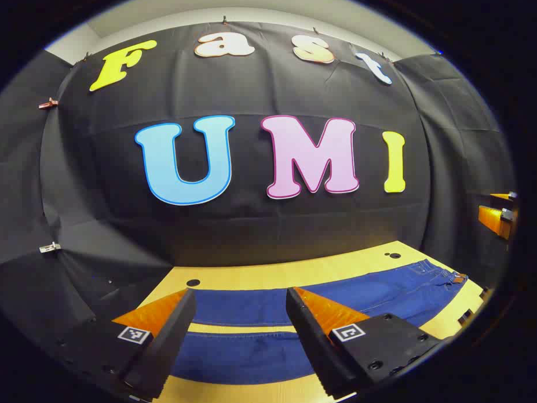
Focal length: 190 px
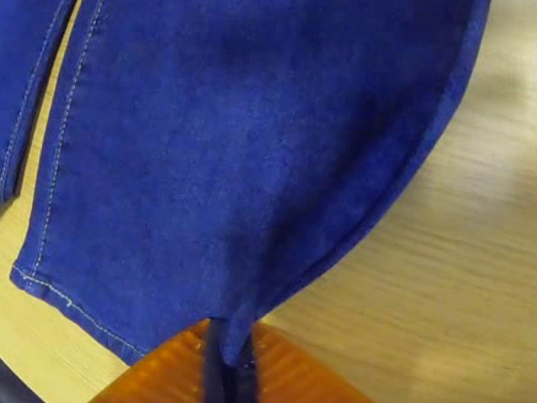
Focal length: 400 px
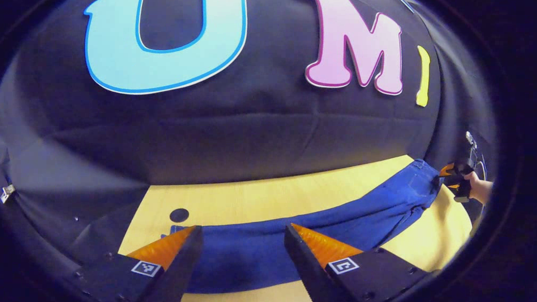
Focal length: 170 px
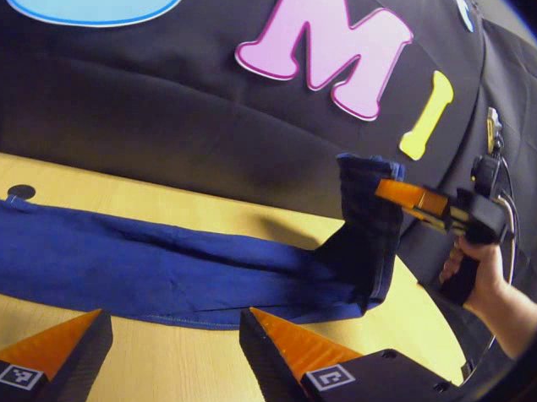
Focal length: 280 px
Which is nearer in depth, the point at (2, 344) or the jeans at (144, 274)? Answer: point at (2, 344)
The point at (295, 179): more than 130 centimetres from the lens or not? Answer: No.
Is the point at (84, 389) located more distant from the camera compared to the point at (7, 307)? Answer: No.
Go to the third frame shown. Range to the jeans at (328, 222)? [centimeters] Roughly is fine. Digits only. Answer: 36
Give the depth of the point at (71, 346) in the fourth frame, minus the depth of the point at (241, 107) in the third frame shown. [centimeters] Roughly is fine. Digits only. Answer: -24
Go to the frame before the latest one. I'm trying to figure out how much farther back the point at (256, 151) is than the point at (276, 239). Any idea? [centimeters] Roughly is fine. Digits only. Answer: 9
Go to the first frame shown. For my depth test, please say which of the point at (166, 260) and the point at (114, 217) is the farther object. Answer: point at (166, 260)
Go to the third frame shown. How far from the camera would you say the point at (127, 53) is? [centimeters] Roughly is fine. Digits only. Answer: 17
